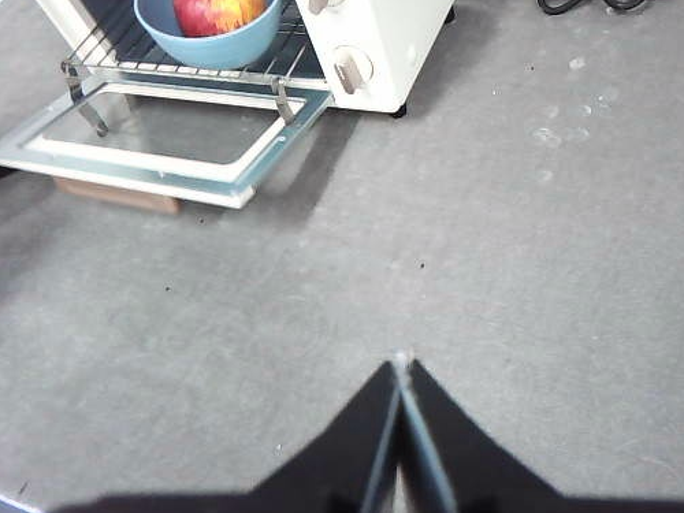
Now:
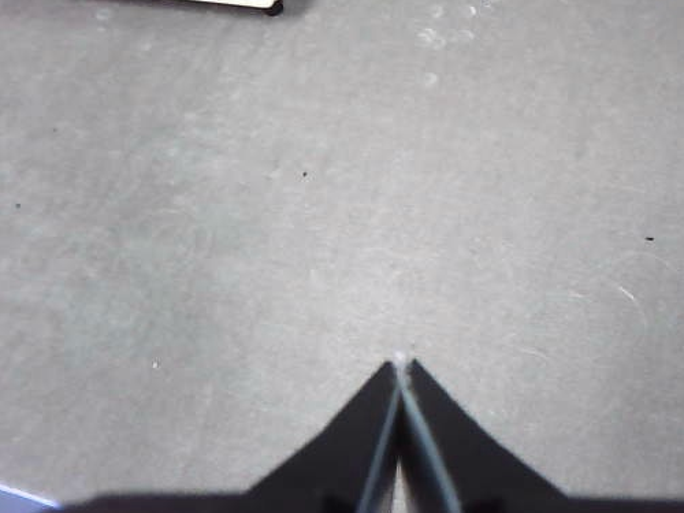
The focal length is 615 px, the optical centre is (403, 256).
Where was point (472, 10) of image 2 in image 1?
[588, 109]
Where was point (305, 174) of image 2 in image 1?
[423, 266]
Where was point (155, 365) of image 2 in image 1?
[278, 447]
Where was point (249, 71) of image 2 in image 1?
[374, 169]
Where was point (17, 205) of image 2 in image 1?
[166, 288]
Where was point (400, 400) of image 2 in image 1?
on the gripper
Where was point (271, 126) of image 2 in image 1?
[392, 220]
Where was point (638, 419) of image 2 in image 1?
out of view
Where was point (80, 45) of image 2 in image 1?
[227, 145]
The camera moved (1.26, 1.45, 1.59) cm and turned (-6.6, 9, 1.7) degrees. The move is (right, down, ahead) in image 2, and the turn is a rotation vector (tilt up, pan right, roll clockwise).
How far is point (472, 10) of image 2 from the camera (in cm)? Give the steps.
Same point in image 1: (588, 109)
Lens distortion: small
With the camera's turn undone = (588, 109) rotated by (6.6, -9, -1.7) degrees = (486, 34)
Disparity in y = 34 − 10 = 24 px
Pixels from centre = 34 − 256 = -222 px
Depth = (focal length × move down − pixels from centre × move ahead) / disparity = (615 × 1.45 − (-222) × 1.59) / 24 = (891.75 − (-352.98)) / 24 = 1244.73 / 24 = 51.9 cm
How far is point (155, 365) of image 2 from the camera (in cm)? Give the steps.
Same point in image 1: (278, 447)
Lens distortion: small
With the camera's turn undone = (278, 447) rotated by (6.6, -9, -1.7) degrees = (183, 383)
Disparity in x = 183 − 155 = 28 px
Pixels from centre = 183 − 403 = -220 px
Depth = (focal length × move right − pixels from centre × move ahead) / disparity = (615 × 1.26 − (-220) × 1.59) / 28 = (774.9 − (-349.8)) / 28 = 1124.7 / 28 = 40.2 cm
